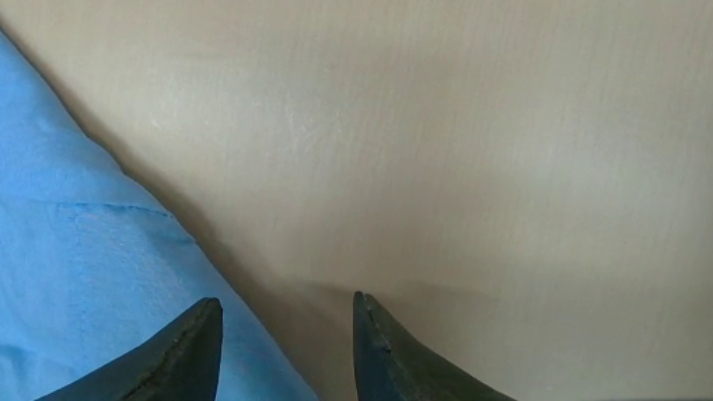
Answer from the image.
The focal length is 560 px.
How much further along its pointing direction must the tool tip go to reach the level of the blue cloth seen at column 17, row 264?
Estimated 3.5 centimetres.
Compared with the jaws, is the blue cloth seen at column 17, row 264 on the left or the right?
Pretty sure it's left.
